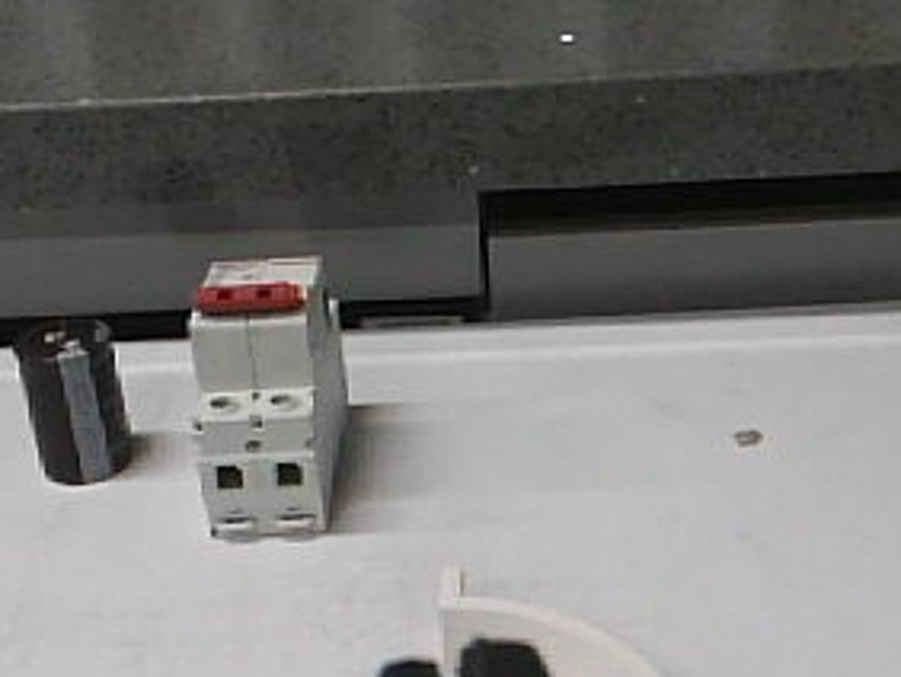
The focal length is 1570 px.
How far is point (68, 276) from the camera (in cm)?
58.6
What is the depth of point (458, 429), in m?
0.52
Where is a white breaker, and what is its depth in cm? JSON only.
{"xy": [266, 320], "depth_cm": 45.1}
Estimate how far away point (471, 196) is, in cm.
55.9
